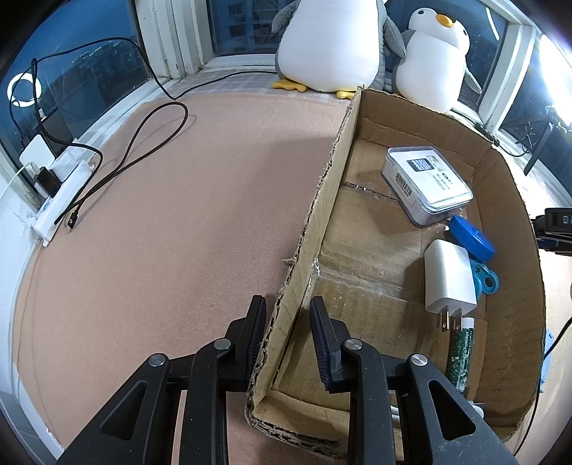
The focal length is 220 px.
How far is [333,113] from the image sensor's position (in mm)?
246

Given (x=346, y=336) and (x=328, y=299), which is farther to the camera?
(x=328, y=299)

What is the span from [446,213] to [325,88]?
257 millimetres

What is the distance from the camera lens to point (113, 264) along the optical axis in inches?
5.80

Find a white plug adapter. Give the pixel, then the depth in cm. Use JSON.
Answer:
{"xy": [448, 275], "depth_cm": 11.2}

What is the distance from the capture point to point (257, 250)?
6.10 inches

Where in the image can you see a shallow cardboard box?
(314,229)

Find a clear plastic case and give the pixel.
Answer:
(425,184)

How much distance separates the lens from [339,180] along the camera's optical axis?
0.539 ft

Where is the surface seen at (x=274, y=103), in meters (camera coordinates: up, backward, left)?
(0.192, -0.258, 0.018)

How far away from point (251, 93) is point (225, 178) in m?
0.200

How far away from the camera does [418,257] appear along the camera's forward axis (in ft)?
0.484

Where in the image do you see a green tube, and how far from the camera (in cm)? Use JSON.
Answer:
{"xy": [461, 352], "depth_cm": 9.5}

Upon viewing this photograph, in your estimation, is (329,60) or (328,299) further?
(329,60)

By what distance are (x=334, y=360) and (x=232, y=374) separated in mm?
38

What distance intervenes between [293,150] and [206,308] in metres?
0.165

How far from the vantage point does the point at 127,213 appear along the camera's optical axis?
0.172 m

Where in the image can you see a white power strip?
(60, 203)

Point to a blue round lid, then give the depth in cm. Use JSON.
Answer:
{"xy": [472, 241], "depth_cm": 12.0}

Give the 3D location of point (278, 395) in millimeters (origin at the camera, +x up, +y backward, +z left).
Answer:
(-84, -101, 5)

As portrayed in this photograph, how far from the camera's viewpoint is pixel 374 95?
6.67 inches

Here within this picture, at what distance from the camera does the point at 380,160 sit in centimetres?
19.5

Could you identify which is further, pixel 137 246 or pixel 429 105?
pixel 429 105
